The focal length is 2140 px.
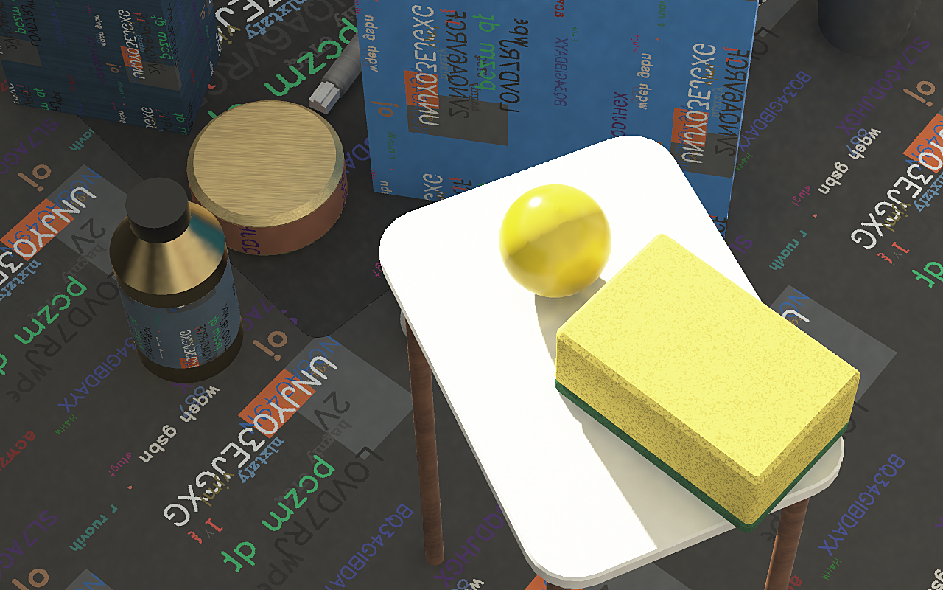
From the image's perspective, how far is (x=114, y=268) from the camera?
1.05 m

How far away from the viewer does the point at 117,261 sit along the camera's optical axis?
105.0 cm

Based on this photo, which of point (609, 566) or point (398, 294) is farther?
point (398, 294)

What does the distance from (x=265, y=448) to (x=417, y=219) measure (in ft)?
0.95

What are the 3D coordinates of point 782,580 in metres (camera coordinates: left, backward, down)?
(-0.126, -0.869, 0.116)

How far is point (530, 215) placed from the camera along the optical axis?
31.07 inches

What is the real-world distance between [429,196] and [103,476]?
0.773 feet

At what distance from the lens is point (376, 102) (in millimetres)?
1110

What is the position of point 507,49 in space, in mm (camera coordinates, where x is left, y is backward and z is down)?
(-18, -1052, -121)

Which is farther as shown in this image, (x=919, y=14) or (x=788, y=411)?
(x=919, y=14)

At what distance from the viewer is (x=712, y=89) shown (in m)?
1.05

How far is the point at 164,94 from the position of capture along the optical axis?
1174 mm

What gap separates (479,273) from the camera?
0.82 meters

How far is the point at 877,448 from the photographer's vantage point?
1086 mm

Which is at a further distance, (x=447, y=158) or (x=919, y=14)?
(x=919, y=14)

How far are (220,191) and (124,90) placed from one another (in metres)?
0.09

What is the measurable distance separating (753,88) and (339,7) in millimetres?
246
